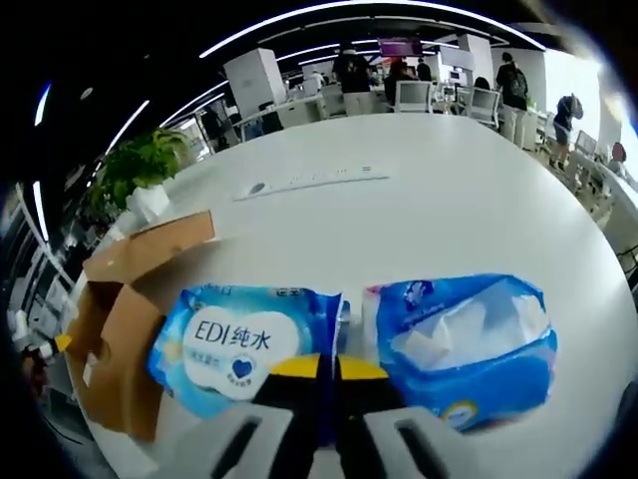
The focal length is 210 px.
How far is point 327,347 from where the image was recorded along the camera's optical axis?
11.8cm

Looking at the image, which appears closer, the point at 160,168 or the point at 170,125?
the point at 160,168

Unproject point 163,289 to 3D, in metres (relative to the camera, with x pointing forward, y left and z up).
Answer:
(0.253, 0.257, -0.052)

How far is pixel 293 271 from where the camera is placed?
22.0cm

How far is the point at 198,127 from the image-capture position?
4.265 metres

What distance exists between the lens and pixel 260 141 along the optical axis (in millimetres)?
775

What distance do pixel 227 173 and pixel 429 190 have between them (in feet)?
1.827

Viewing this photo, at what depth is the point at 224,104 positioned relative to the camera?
405.3cm

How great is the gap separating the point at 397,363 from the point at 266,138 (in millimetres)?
959

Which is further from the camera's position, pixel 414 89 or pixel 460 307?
pixel 414 89

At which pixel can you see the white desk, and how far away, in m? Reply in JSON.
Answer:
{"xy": [450, 200], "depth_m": 0.245}

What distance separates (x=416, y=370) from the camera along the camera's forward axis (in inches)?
3.16

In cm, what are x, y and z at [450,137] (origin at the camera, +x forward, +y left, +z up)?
(41.9, -32.1, 31.5)

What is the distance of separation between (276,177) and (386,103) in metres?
2.469

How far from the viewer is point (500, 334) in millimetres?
72

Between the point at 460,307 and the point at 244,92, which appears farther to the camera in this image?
the point at 244,92

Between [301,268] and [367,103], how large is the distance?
2617 millimetres

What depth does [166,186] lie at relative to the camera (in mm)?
825
